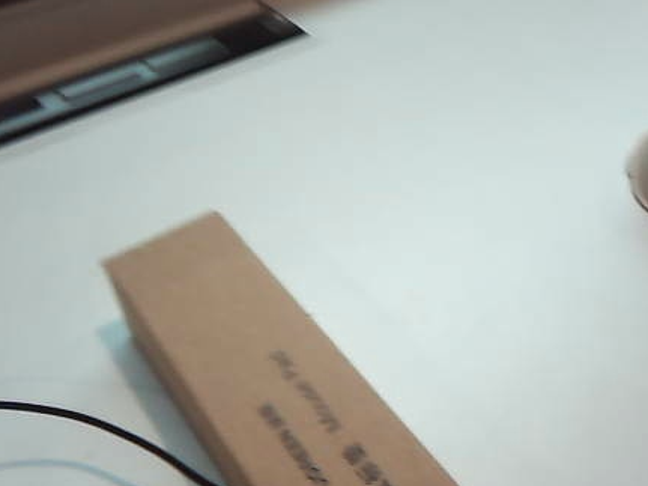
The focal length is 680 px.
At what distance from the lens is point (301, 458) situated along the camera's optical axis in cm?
27.0

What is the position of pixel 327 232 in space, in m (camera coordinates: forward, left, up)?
(0.458, -0.002, 0.007)

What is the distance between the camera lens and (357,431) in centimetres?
27.8

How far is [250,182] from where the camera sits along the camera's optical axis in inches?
19.53

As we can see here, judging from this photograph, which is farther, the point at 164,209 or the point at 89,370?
the point at 164,209

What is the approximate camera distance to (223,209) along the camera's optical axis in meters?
0.477

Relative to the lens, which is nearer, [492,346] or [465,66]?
[492,346]

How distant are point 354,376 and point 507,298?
15.4cm

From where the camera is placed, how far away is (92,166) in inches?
20.19

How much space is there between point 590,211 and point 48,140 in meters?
0.404

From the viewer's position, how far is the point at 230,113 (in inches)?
21.94

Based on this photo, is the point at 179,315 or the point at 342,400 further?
the point at 179,315

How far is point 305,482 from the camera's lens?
26.3cm

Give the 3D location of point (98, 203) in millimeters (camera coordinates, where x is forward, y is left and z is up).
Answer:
(484, 157, 27)

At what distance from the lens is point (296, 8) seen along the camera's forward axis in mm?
682

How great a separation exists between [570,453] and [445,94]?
0.329 m

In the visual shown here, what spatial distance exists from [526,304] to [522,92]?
0.232 m
